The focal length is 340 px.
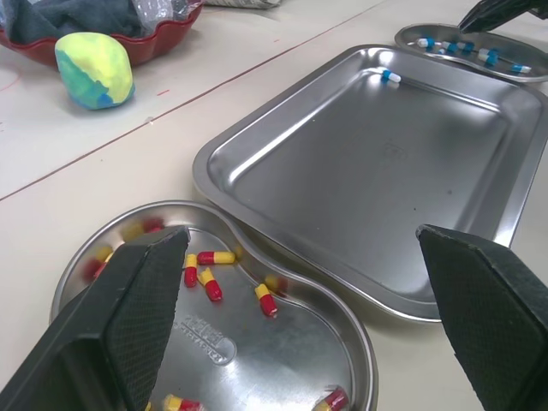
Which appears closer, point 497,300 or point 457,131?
point 497,300

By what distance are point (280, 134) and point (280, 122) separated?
0.012 metres

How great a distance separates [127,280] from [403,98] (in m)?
0.357

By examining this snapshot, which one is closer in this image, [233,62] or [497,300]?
[497,300]

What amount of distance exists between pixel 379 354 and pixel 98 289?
5.91 inches

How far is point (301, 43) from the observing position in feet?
1.446

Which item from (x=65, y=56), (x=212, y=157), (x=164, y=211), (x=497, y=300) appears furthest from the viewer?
(x=65, y=56)

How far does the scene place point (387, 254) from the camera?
8.54 inches

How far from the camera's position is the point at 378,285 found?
0.179 m

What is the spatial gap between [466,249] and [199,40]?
46.0 cm

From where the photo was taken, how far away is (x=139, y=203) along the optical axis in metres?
0.242

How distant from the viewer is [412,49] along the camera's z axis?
0.417 m

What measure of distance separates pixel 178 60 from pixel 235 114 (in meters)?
0.144

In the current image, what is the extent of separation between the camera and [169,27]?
1.223 ft

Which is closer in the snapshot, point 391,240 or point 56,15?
point 391,240

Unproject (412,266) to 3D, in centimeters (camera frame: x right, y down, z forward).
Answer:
(8.5, 3.7, 21.0)

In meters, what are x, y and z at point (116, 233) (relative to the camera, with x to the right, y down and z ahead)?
(-0.100, 0.016, 0.210)

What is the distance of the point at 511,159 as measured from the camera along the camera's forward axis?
26.6 centimetres

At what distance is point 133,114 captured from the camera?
32.4 cm

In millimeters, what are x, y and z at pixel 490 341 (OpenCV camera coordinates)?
(44, 27, 69)

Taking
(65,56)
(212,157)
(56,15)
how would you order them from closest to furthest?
(212,157) → (65,56) → (56,15)

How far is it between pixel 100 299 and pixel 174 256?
28 millimetres

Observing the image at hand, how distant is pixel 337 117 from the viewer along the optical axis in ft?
1.072
